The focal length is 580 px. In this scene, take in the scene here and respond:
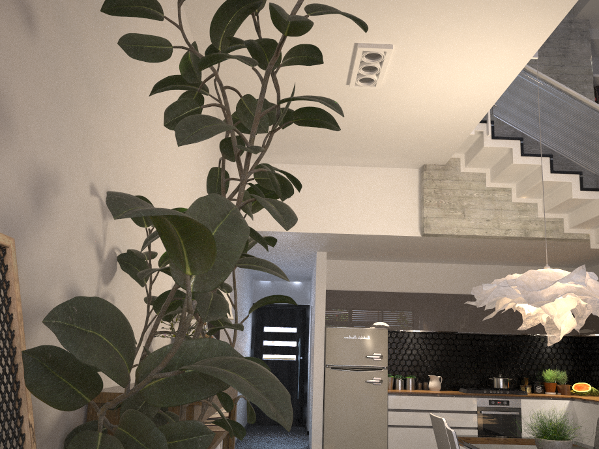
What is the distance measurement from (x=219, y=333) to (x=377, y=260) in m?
3.05

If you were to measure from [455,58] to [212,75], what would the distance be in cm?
319

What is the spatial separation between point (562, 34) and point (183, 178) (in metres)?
5.44

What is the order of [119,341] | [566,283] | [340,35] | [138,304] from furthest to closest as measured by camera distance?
[340,35] > [566,283] > [138,304] > [119,341]

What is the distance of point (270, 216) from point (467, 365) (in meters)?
3.78

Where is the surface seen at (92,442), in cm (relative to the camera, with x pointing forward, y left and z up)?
(105, 38, -40)

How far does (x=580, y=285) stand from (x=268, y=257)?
5131 millimetres

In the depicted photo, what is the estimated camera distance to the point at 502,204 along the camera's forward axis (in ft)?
21.7

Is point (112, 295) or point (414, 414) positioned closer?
point (112, 295)

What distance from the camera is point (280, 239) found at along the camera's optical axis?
7142 millimetres

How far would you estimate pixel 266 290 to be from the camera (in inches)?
440

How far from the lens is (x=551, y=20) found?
3.85 meters

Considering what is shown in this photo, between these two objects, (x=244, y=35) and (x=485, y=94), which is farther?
(x=485, y=94)

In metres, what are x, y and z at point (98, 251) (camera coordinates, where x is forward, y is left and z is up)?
(2.32, 0.80, -0.11)

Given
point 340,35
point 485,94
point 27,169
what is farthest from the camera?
point 485,94

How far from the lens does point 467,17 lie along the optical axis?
12.6ft

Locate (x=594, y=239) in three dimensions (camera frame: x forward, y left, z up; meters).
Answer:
(6.51, -3.35, -0.17)

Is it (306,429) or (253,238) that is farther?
(306,429)

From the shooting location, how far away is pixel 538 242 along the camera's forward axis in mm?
6840

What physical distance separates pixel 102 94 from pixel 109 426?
1.49 m

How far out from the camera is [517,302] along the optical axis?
12.5ft

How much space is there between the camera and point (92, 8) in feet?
7.19

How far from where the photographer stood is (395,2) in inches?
146
